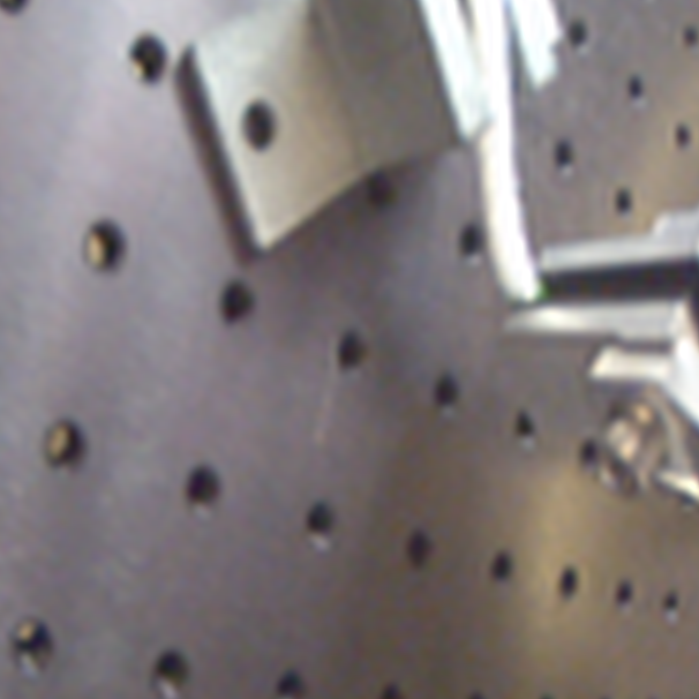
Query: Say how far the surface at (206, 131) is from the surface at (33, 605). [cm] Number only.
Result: 6.7
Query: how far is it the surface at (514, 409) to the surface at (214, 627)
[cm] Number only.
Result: 7.9
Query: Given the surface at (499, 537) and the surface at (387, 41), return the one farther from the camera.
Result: surface at (499, 537)
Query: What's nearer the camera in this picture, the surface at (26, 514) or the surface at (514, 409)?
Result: surface at (26, 514)
